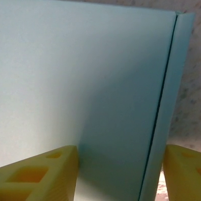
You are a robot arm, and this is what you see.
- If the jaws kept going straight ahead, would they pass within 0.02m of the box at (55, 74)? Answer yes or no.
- No
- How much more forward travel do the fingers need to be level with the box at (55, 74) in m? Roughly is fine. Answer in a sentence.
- Measured along the approach axis, the fingertips are short of the box at (55, 74) by 0.02m.
